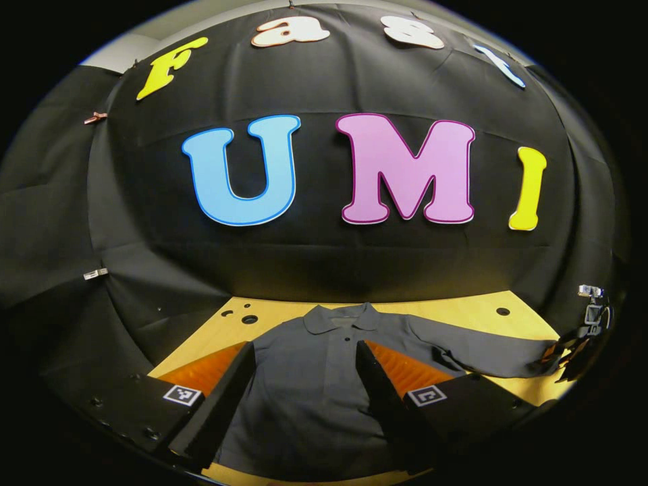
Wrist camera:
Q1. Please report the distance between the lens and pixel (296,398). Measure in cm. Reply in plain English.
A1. The distance from the camera to pixel (296,398) is 29.6 cm.

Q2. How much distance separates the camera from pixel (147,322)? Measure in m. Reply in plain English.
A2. The depth of pixel (147,322) is 0.551 m.

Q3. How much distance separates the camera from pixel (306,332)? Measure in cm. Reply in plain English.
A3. Pixel (306,332) has a depth from the camera of 51.7 cm.

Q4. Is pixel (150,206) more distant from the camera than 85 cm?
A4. No

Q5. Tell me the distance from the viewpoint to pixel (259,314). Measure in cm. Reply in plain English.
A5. The z-distance from the camera to pixel (259,314) is 62.0 cm.

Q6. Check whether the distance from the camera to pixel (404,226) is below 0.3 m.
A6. No

